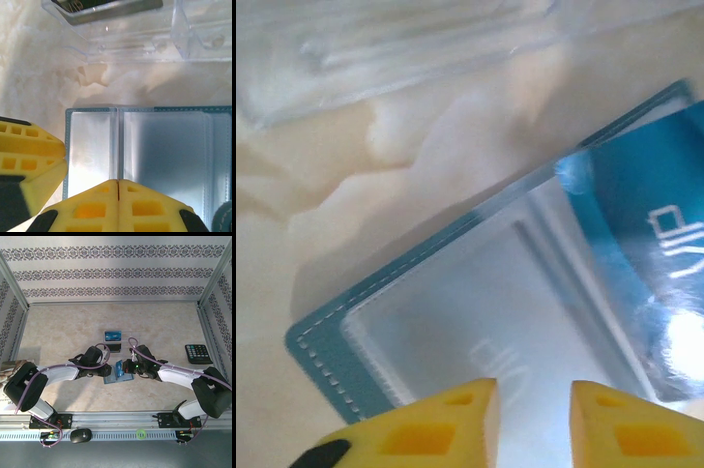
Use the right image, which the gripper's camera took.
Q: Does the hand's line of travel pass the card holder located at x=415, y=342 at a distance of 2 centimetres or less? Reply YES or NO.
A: NO.
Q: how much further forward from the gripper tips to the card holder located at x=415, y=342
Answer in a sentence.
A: Counting only the direction the gripper points, the card holder located at x=415, y=342 is ahead of the jaw tips by 18 millimetres.
